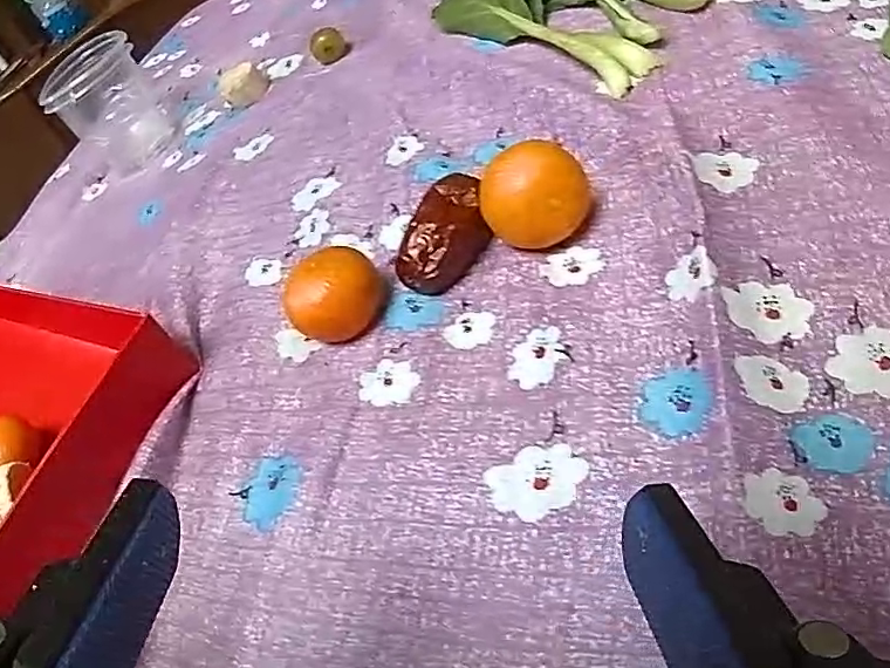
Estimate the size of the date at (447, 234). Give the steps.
Actual size ~ 4.5 cm
Edge pixels: (415, 292), (479, 179)
Size in the image = sqrt((479 - 415)**2 + (292 - 179)**2) = 130 px
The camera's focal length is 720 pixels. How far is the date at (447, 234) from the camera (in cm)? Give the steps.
Distance from the camera = focal length * actual size / size in the image = 720 * 4.5 / 130 = 24.9 cm
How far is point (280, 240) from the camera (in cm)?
31.9
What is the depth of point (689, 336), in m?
0.186
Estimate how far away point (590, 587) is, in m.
0.152
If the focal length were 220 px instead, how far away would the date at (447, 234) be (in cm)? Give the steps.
Distance from the camera = focal length * actual size / size in the image = 220 * 4.5 / 130 = 7.6 cm
